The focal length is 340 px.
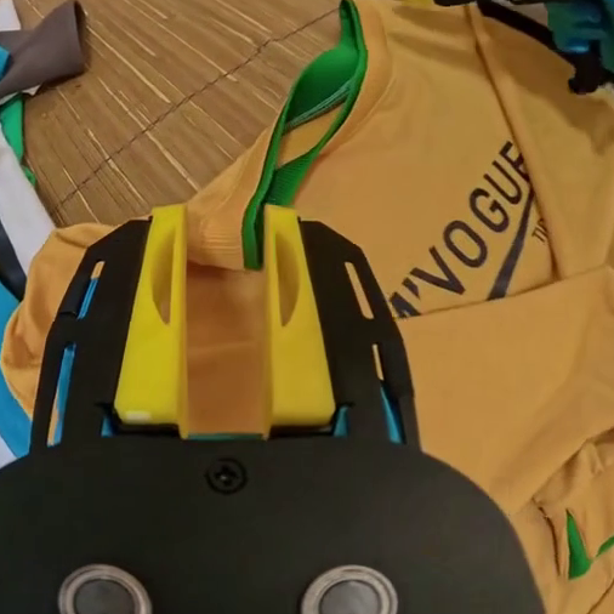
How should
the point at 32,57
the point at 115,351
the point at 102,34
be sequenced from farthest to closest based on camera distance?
the point at 102,34 → the point at 32,57 → the point at 115,351

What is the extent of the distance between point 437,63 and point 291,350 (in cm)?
28.4

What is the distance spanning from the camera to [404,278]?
20.6 centimetres

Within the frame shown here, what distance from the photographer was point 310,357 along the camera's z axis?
0.261 feet

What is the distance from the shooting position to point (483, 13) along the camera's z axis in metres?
0.249

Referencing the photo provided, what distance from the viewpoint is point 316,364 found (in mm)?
79

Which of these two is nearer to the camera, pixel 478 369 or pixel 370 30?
pixel 478 369

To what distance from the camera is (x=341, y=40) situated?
22.4 centimetres

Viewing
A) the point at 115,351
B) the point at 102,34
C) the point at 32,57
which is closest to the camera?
the point at 115,351

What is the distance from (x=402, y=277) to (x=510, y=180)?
0.121 metres

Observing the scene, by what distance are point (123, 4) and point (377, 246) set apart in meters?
0.357

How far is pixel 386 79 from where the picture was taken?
0.219m

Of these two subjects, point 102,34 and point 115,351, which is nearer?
point 115,351

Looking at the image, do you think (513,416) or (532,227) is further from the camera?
(532,227)

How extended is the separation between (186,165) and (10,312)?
0.150 metres

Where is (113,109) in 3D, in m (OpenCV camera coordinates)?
(-0.153, -0.152, 0.206)

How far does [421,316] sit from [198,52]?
26.8cm

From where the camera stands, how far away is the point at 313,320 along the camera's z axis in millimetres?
86

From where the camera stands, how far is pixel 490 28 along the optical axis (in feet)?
0.796

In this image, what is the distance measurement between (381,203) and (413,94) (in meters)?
0.101

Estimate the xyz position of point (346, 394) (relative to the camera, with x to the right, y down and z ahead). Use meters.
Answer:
(0.009, 0.019, 0.075)

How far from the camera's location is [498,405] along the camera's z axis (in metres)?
0.184

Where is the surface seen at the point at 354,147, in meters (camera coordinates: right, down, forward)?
(0.036, -0.105, 0.212)
